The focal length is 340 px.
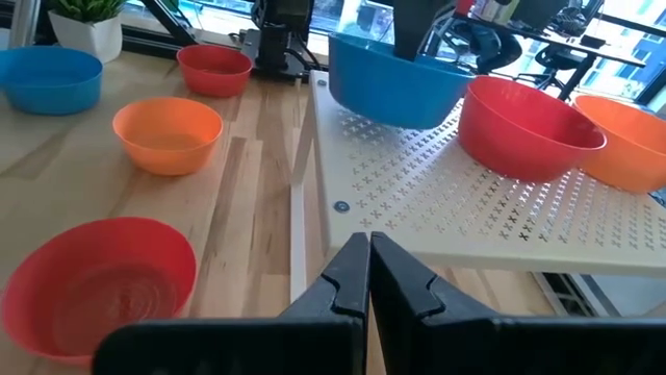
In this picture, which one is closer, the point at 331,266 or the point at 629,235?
the point at 331,266

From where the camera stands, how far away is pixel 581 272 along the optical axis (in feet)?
0.73

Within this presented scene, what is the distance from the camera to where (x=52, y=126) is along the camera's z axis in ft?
1.34

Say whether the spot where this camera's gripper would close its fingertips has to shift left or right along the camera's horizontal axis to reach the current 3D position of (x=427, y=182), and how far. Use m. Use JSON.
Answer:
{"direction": "right", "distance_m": 0.052}

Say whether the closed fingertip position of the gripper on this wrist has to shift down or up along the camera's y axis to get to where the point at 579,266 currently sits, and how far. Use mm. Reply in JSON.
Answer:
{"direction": "down", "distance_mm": 32}

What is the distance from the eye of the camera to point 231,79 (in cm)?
53.4

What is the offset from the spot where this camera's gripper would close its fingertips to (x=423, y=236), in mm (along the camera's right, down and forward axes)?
(38, 10, 88)

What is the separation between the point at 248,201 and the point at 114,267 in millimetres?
146

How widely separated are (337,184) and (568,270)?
6.32 inches

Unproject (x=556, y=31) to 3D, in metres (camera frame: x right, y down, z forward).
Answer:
(1.592, -1.147, 2.459)

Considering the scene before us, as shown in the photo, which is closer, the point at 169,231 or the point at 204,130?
the point at 169,231

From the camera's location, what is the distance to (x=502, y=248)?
20.6cm

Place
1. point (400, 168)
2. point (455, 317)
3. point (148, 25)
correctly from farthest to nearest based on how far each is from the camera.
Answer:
point (148, 25) > point (400, 168) > point (455, 317)

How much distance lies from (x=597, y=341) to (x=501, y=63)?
333.8 cm

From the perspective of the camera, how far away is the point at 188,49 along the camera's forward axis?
555 mm

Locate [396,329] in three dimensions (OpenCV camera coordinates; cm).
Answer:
(1.2, 3.0, 7.2)

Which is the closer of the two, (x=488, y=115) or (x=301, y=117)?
(x=488, y=115)

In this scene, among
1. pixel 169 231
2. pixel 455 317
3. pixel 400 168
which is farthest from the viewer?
pixel 169 231

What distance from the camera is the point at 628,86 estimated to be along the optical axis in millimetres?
3935

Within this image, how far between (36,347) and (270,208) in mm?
224

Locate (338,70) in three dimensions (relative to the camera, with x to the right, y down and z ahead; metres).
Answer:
(0.000, -0.088, 0.254)

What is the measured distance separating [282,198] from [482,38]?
9.704 ft

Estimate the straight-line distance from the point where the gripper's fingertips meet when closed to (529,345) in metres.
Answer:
0.07

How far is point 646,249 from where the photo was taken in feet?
0.80

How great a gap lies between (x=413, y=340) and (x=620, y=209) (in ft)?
1.00

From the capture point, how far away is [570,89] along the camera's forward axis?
2.99m

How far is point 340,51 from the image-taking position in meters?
0.25
